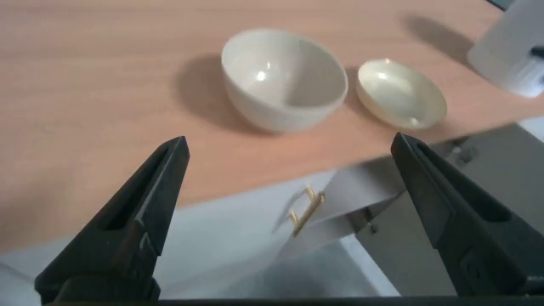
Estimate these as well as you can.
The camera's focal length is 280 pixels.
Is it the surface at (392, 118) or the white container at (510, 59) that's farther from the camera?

The white container at (510, 59)

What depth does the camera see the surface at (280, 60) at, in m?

0.337 metres

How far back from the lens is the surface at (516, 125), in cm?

50.1 centimetres

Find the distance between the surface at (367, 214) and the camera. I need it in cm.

88.4 centimetres

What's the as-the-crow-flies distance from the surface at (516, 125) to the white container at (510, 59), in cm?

12.0 centimetres

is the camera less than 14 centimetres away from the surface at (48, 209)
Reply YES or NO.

NO

